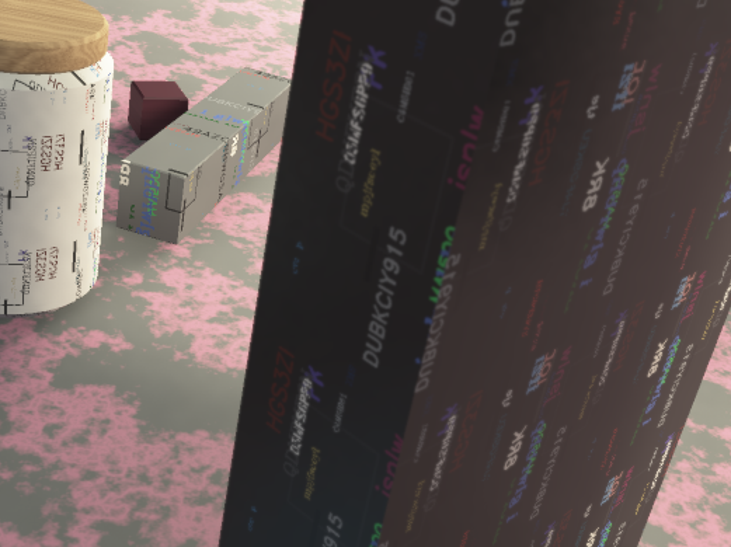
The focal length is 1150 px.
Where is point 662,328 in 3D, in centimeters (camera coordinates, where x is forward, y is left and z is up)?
(38.5, -10.0, -1.9)

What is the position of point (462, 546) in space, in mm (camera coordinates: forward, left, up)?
(338, -29, -81)

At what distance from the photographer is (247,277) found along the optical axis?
2.087 ft

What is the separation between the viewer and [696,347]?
1.388ft

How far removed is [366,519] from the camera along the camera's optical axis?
0.963 feet

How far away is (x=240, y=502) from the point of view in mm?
329

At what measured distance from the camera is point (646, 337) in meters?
0.376

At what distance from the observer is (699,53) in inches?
11.98

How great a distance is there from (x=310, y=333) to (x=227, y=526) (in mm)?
80

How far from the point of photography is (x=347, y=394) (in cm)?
28.6

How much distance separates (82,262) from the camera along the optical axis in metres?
0.566

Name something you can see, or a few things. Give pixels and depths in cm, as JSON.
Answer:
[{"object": "box", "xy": [201, 156], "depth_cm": 66.0}, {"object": "jar", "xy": [9, 147], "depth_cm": 51.0}, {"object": "cube", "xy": [155, 107], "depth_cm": 75.8}]
